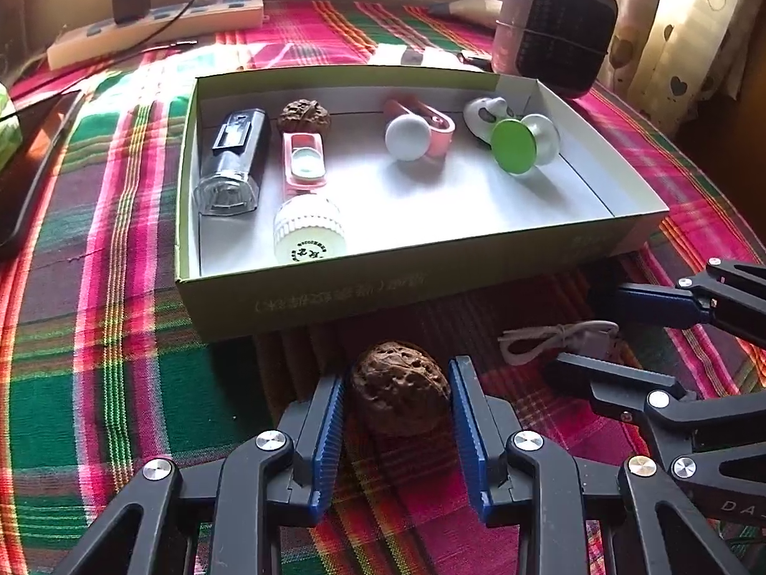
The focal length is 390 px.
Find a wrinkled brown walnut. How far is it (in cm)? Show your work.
Pixel: (399, 387)
Endpoints: (357, 406), (441, 371)
Apparent size = √((441 − 357)² + (406 − 371)²) = 91 px
True size ≈ 2.6 cm
Depth = focal length × true size ÷ apparent size = 390 × 2.6 ÷ 91 = 11.1 cm
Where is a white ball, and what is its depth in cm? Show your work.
Pixel: (406, 137)
Endpoints: (407, 113), (407, 161)
Apparent size = 161 − 113 = 48 px
True size ≈ 2.6 cm
Depth = focal length × true size ÷ apparent size = 390 × 2.6 ÷ 48 = 21.1 cm
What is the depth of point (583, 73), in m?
0.307
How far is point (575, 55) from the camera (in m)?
0.291
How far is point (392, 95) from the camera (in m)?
0.229
